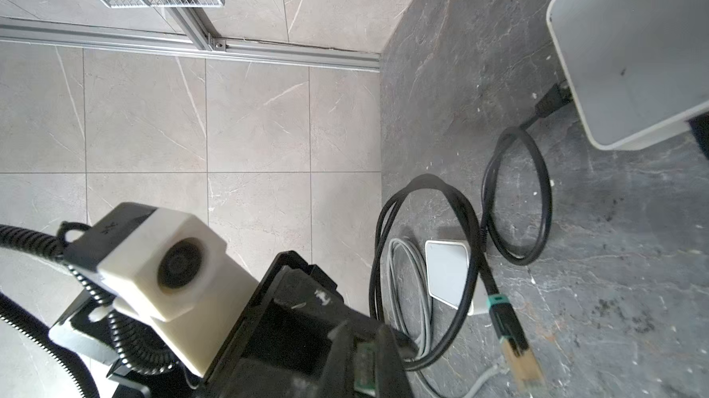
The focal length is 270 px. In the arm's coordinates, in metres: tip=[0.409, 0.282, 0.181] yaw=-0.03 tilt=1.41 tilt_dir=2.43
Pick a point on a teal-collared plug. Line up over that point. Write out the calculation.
Teal-collared plug: pixel (514, 345)
Where the gripper would land: (698, 310)
Gap right in the image ≈ -0.025 m
Gap up in the image ≈ -0.017 m
Image right, in the arm's axes = (cos(yaw), sin(yaw)) = (cos(-0.03), sin(-0.03)) = (1.000, -0.030)
Image up, in the arm's axes = (-sin(yaw), cos(yaw)) = (0.030, 1.000)
Move = gap right × image right + gap up × image up = -0.025 × (1.000, -0.030) + (-0.017) × (0.030, 1.000) = (-0.026, -0.016) m
Goal = tip + move = (0.409, 0.282) + (-0.026, -0.016) = (0.383, 0.266) m
Length of the move = √((-0.026)² + (-0.016)²) = 0.031 m
Lined up to begin with (within 0.02 m)? 0.031 ≥ 0.02, so no
